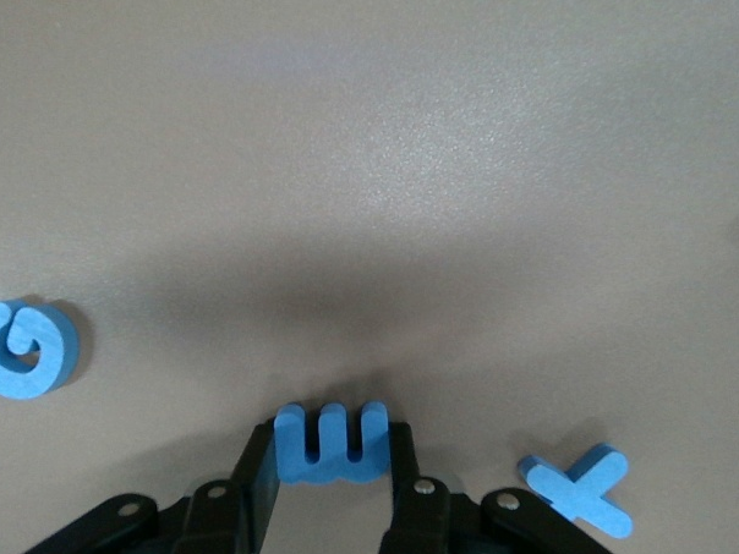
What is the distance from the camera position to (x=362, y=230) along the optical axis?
0.15 m

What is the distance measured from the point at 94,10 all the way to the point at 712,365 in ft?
0.72

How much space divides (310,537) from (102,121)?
0.494 feet

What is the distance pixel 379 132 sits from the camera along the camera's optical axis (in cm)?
14.2

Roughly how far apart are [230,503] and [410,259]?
83 mm

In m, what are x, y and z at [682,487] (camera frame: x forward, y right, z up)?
(0.156, 0.103, -0.069)

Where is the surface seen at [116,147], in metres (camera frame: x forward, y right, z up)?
(0.143, -0.078, 0.040)

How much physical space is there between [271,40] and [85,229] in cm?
8.2

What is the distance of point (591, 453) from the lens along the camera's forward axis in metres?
0.15

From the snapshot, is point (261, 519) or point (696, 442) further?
point (696, 442)

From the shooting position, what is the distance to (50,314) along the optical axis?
0.15 meters

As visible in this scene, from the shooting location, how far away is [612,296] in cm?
14.8

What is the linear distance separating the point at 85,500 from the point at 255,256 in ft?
0.34

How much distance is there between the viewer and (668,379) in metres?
0.15

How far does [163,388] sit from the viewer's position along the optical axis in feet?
0.50

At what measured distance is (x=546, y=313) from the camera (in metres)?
0.15

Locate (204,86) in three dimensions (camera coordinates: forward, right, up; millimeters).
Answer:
(141, -49, 57)

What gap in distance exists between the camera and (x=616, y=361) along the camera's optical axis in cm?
15.0

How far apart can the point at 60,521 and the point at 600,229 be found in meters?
0.20
